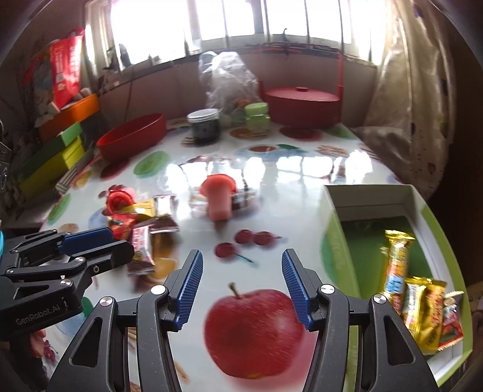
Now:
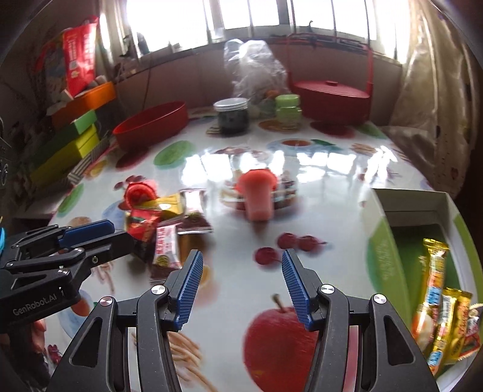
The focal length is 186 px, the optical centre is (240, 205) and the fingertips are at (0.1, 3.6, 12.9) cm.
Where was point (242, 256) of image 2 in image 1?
[205, 251]
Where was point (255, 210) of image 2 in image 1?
[215, 210]
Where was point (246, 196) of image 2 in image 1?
[208, 199]
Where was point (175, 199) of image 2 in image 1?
[149, 204]
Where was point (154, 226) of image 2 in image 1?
[130, 228]
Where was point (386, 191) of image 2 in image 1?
[340, 187]
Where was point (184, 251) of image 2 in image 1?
[157, 248]
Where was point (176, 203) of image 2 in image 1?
[150, 208]
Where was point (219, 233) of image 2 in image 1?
[184, 231]
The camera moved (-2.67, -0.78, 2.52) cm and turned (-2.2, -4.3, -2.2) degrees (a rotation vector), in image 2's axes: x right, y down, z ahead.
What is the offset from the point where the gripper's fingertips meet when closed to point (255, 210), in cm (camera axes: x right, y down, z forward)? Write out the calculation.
Match in image 1: (215, 210)
Lens distortion: small
With the camera's turn undone = (215, 210) rotated by (2.2, 4.3, 2.2) degrees = (229, 202)
Shift in x = 229 - 255 = -26 px
Pixels from centre = 229 - 240 = -11 px
Depth = (focal length * move right - pixels from centre * move ahead) / shift = (186 * (-2.67) - (-11) * 2.52) / (-26) = (-496.62 - (-27.72)) / (-26) = -468.9 / (-26) = 18.0 cm
Right of the camera = (x - centre x) * depth / focal length = (255 - 240) * 18.0 / 186 = 1.5 cm
Down from the camera = (y - centre y) * depth / focal length = (210 - 205) * 18.0 / 186 = 0.5 cm
Offset = (right, down, depth) - fingertips = (1.5, 0.5, 18.0) - (0.1, 3.6, 12.9) = (1.4, -3.1, 5.1) cm
Between the fingers? no
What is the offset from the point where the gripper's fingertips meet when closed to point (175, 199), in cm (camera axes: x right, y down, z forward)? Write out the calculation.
Match in image 1: (149, 204)
Lens distortion: small
With the camera's turn undone = (149, 204) rotated by (2.2, 4.3, 2.2) degrees = (166, 194)
Shift in x = 166 - 175 = -9 px, too small to triangulate
Estimated depth: about 21.4 cm
Right of the camera: about -7.9 cm
Down from the camera: about -0.7 cm
Offset = (right, down, depth) - fingertips = (-7.9, -0.7, 21.4) - (0.1, 3.6, 12.9) = (-8.0, -4.3, 8.5) cm
Between the fingers? no
